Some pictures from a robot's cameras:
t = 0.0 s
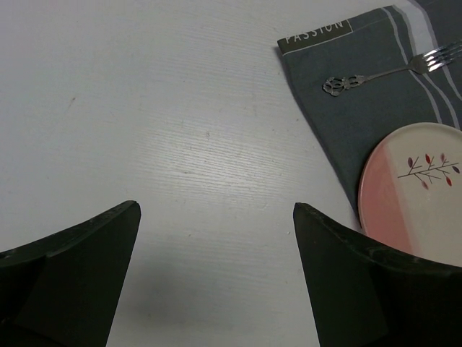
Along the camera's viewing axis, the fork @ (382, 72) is 37 centimetres out.
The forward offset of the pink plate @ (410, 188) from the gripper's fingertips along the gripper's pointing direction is 13 centimetres.
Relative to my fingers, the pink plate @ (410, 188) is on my right.
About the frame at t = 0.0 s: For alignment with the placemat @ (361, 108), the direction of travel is right.
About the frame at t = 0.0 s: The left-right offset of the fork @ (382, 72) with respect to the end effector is 21 centimetres right.
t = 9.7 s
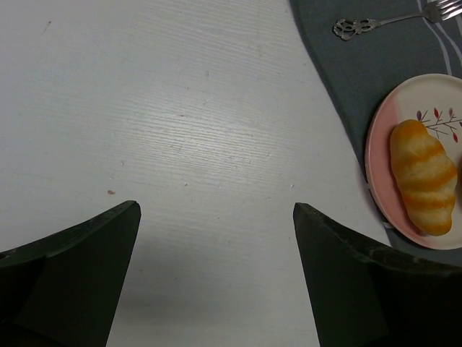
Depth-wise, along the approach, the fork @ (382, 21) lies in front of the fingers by 28 centimetres.
